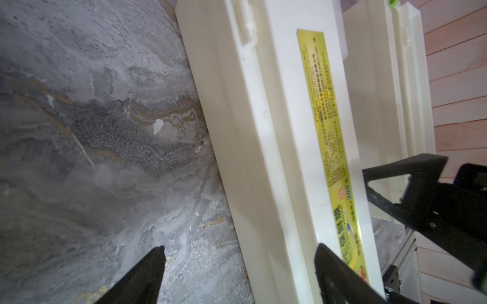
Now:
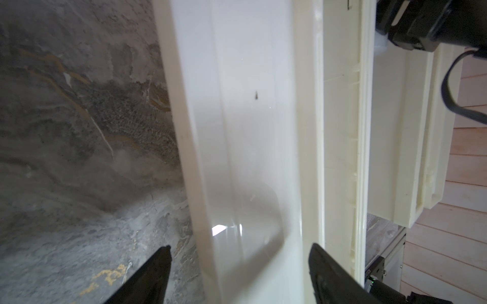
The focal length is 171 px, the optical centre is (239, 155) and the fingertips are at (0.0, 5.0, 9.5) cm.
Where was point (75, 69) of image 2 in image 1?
[58, 91]
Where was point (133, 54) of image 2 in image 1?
[113, 76]
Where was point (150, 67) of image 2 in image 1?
[130, 86]
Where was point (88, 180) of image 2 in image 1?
[68, 195]
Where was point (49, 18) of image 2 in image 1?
[35, 49]
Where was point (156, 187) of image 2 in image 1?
[139, 200]
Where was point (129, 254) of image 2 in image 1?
[112, 274]
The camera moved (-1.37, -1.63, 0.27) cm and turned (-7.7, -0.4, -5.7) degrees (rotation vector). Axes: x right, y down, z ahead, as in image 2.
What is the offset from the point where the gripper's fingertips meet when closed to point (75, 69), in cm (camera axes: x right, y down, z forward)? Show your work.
Match in image 1: (58, 91)
Lens distortion: small
Without the rotation = (58, 91) rotated by (7.7, 0.4, 5.7) degrees = (57, 45)
Disparity in y = 45 - 69 = -24 px
Pixels from centre = 45 - 155 = -110 px
Depth = (focal length × move down - pixels from centre × move ahead) / disparity = (171 × (-1.63) - (-110) × 0.27) / (-24) = (-278.73 - (-29.7)) / (-24) = -249.03 / (-24) = 10.4 cm
Right of the camera ≈ -10.0 cm
Down from the camera ≈ -5.0 cm
From the fingertips = (right, down, depth) - fingertips = (-10.0, -5.0, 10.4) - (0.0, 5.0, 9.5) = (-10.0, -10.0, 0.9) cm
Between the fingers? no
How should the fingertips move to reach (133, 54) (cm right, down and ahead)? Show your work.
Match in image 1: (113, 76)
Lens distortion: small
Without the rotation = (113, 76) rotated by (7.7, 0.4, 5.7) degrees = (115, 33)
Disparity in y = 33 - 54 = -21 px
Pixels from centre = 33 - 155 = -122 px
Depth = (focal length × move down - pixels from centre × move ahead) / disparity = (171 × (-1.63) - (-122) × 0.27) / (-21) = (-278.73 - (-32.94)) / (-21) = -245.79 / (-21) = 11.7 cm
Right of the camera ≈ -7.3 cm
Down from the camera ≈ -6.5 cm
From the fingertips = (right, down, depth) - fingertips = (-7.3, -6.5, 11.7) - (0.0, 5.0, 9.5) = (-7.3, -11.5, 2.2) cm
Between the fingers? no
